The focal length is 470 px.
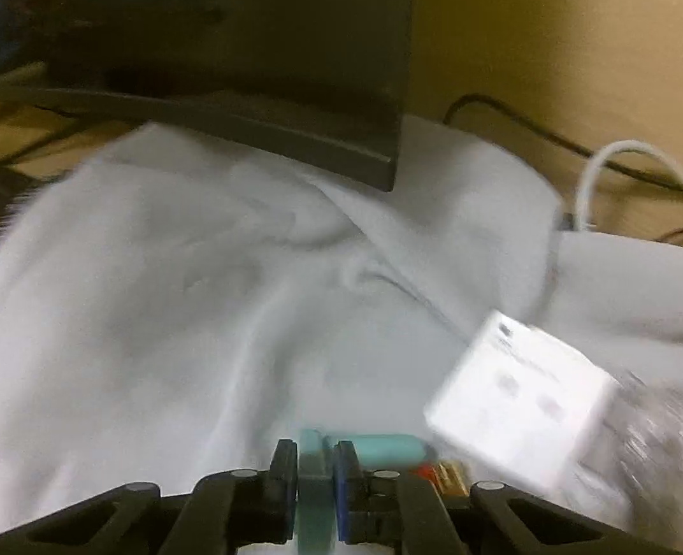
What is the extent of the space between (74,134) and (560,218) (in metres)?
0.458

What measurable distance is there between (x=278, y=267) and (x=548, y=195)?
0.147 metres

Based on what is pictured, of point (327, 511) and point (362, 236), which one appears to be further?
point (362, 236)

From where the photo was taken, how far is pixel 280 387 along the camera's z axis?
21.5 cm

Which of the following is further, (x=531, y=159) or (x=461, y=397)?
(x=531, y=159)

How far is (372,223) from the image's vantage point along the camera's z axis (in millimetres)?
235

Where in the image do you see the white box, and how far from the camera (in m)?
(523, 406), 0.175 m

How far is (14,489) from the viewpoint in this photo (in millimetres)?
169

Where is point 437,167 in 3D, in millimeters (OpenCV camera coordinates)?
(48, -55, 229)

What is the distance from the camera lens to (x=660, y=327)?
0.189 m

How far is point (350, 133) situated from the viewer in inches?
7.79

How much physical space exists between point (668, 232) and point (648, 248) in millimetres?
83

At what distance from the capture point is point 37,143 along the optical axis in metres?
0.428

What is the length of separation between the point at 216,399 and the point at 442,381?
10.6cm

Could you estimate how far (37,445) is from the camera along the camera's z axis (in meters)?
0.184

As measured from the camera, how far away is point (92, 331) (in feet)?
0.701

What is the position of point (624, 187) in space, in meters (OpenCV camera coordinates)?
(0.175, -0.061, 0.254)
